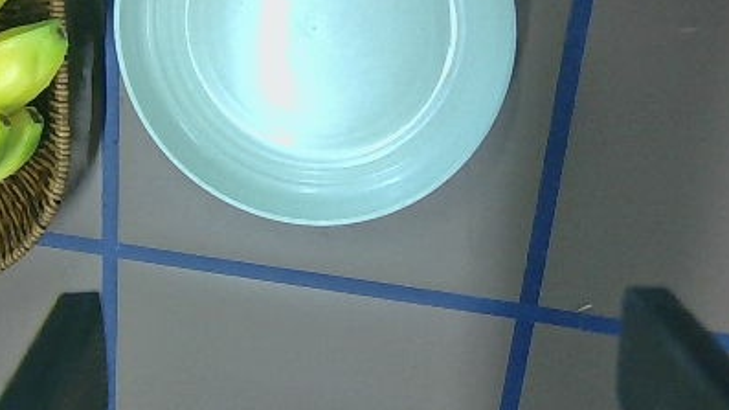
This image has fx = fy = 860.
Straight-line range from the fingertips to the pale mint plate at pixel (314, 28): 28.3 centimeters.
